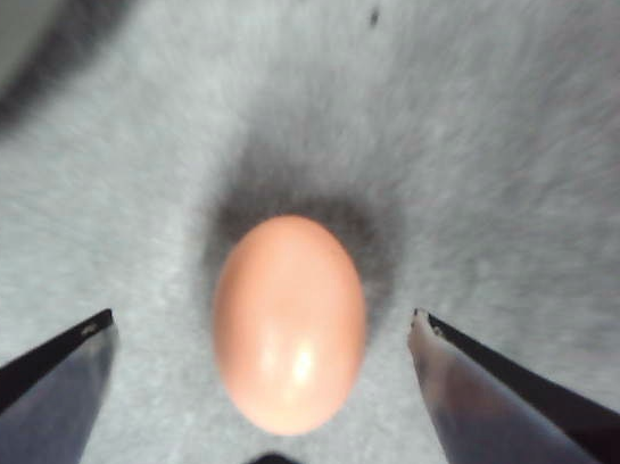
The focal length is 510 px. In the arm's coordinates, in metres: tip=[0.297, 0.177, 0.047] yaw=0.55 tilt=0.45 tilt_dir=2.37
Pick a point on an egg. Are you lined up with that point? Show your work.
Egg: at (289, 323)
Where the gripper would land: (264, 322)
Gap right in the image ≈ 0.007 m
Gap up in the image ≈ 0.000 m
Image right, in the arm's axes = (cos(yaw), sin(yaw)) = (cos(0.55), sin(0.55)) = (0.853, 0.523)
Image up, in the arm's axes = (-sin(yaw), cos(yaw)) = (-0.523, 0.853)
Move = gap right * image right + gap up * image up = 0.007 * (0.853, 0.523) + 0.000 * (-0.523, 0.853) = (0.006, 0.004) m
Target = tip + move = (0.297, 0.177) + (0.006, 0.004) = (0.303, 0.181) m
Distance to move = sqrt(0.006^2 + 0.004^2) = 0.007 m
Lined up (within 0.02 m)? 0.007 < 0.02, so yes
